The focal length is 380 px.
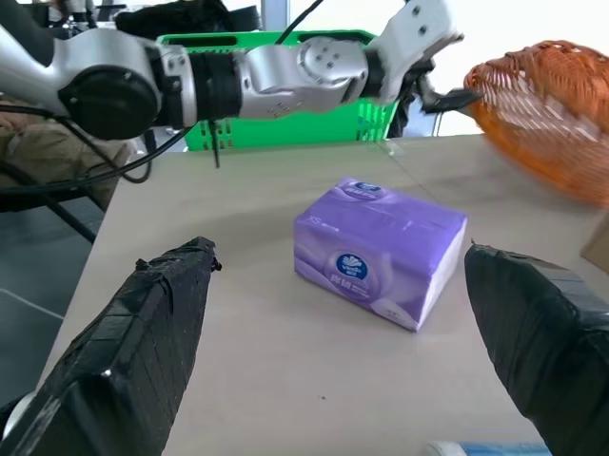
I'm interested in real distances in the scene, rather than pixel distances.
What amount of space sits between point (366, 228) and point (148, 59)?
199mm

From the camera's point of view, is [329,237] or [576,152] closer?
[329,237]

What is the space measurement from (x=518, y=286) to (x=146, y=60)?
0.28m

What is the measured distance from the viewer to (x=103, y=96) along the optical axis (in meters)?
0.25

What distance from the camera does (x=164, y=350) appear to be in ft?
0.22

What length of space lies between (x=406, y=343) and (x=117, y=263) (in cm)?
26.0

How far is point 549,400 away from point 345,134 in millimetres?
564

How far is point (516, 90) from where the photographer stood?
1.274 ft

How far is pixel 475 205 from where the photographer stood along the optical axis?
42.6 cm

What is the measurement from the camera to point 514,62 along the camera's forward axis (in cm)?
38.9

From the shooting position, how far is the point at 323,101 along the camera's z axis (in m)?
0.32

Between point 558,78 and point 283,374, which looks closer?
point 283,374

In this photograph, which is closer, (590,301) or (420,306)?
(590,301)

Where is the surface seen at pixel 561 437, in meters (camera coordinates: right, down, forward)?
(0.045, 0.036, 0.064)

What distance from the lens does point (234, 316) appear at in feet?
0.94

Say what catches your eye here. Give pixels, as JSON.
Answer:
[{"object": "white bottle", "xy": [489, 448]}]

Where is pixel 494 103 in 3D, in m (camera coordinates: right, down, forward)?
(0.210, -0.136, 0.401)

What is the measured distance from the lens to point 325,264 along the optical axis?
0.29 meters
